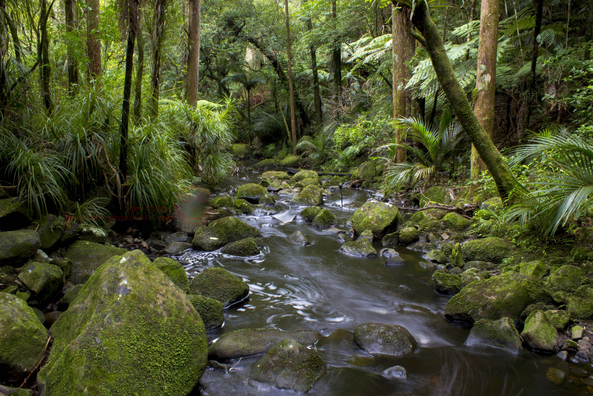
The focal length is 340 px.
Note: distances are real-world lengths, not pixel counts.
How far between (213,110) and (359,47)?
6.22 meters

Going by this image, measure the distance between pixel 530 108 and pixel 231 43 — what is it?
15.8 m

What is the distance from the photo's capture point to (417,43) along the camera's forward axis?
32.2ft

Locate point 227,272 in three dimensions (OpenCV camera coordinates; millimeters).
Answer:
(-848, 911, 4227)

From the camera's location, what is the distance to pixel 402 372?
285cm

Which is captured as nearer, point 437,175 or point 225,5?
point 437,175

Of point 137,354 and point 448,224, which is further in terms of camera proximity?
point 448,224

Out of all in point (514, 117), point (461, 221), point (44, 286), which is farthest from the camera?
point (514, 117)

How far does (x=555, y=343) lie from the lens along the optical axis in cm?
308

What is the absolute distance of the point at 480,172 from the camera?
670cm

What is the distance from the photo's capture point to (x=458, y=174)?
8648 millimetres

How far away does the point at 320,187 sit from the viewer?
11609mm

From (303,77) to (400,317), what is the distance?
1837 cm

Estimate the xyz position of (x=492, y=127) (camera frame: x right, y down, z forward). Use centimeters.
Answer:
(381, -138, 668)

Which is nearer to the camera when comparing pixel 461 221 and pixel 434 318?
pixel 434 318

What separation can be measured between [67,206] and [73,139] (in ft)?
3.02

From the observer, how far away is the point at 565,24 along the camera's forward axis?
793cm

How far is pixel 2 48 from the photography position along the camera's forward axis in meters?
4.27

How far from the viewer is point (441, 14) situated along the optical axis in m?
10.6

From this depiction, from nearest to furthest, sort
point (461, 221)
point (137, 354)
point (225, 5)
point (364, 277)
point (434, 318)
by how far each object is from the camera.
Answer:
point (137, 354) < point (434, 318) < point (364, 277) < point (461, 221) < point (225, 5)

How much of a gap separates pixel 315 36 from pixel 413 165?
10753 millimetres

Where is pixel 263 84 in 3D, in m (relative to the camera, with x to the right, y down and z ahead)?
(-2.19, -7.59, 23.08)

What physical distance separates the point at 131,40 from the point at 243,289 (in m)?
3.48
